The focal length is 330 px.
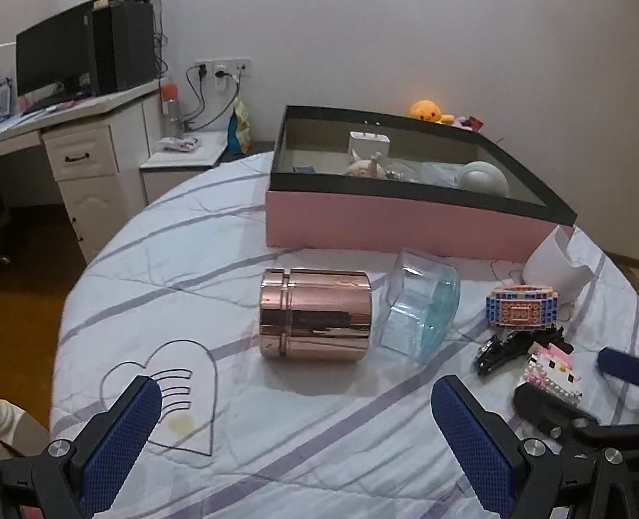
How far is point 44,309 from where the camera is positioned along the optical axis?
3.214 feet

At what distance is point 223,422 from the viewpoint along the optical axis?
12.7cm

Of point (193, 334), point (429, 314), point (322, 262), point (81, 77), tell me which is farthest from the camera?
point (81, 77)

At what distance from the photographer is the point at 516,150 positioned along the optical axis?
4.557ft

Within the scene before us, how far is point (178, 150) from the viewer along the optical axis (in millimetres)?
1132

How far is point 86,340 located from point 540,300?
26.5 cm

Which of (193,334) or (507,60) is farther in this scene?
(507,60)

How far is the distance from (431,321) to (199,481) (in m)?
0.12

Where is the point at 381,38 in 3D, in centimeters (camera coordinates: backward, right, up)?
(-111.4, 27.4, 91.5)

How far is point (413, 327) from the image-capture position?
14.3 centimetres

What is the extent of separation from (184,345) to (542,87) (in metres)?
1.80

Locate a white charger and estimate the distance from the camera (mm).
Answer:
(369, 144), 310 mm

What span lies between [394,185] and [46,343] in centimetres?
127.8

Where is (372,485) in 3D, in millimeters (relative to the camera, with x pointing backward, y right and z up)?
(-110, 24, -92)

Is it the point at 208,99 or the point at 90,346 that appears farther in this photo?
the point at 208,99

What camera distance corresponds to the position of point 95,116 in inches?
30.98

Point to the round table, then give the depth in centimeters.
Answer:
[301, 492], 10.6 centimeters

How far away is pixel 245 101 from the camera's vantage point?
127.7 centimetres

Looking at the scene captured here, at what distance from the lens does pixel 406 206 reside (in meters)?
0.23
